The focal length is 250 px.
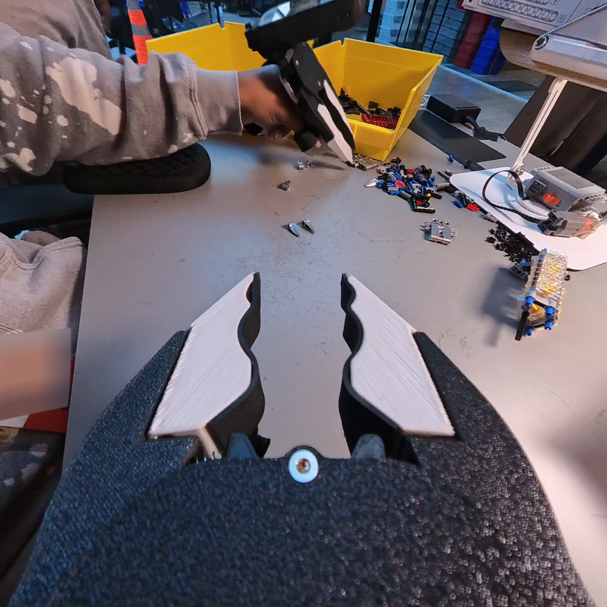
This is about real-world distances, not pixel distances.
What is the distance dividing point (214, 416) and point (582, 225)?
1.535 feet

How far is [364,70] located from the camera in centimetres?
56.9

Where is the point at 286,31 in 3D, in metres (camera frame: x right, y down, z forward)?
(-0.018, -0.291, 0.272)

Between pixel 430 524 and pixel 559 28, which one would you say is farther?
pixel 559 28

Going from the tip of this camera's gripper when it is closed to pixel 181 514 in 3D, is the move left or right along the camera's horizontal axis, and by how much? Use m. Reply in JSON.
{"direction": "left", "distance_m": 0.022}

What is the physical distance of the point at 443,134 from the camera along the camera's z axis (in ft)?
1.764

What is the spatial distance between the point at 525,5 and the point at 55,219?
636 millimetres

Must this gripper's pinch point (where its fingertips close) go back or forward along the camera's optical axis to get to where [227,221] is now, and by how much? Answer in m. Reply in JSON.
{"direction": "forward", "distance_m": 0.165}

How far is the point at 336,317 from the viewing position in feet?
0.800

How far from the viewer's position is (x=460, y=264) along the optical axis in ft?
0.984

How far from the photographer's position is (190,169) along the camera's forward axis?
13.74 inches

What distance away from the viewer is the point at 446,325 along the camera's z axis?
247 mm

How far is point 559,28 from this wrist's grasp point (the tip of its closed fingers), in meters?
0.394

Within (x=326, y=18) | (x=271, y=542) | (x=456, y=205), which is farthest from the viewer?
(x=456, y=205)

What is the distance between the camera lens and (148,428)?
0.062 m

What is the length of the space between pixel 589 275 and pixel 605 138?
1.877 m

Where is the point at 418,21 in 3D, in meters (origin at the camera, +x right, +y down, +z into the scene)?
(1.855, -4.531, 4.099)

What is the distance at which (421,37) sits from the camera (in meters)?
4.141

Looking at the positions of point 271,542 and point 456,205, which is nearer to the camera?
point 271,542

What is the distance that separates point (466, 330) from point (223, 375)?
0.246 m

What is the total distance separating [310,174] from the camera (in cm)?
40.2

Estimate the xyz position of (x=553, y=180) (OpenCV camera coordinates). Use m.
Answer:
(0.341, -0.168, 0.347)

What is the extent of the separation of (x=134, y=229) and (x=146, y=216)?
0.026 m

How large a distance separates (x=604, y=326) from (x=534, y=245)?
0.117 metres

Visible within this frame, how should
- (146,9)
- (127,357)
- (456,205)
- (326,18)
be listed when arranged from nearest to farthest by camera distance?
1. (127,357)
2. (326,18)
3. (456,205)
4. (146,9)

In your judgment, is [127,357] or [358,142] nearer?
[127,357]

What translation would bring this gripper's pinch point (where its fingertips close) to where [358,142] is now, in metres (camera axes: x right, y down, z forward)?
(0.093, -0.257, 0.276)
